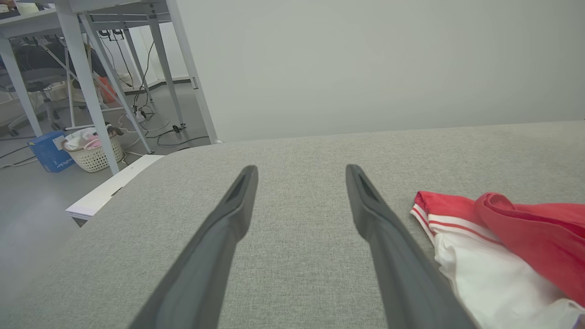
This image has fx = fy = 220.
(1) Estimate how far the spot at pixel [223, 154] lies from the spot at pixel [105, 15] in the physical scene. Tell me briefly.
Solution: I'd say 49.3 in.
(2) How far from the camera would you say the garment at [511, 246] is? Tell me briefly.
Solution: 7.3 in from the camera.
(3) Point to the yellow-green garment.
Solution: I'd need a view that shows the yellow-green garment, and this one doesn't.
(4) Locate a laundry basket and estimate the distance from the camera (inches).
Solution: [93, 152], 47.2 in
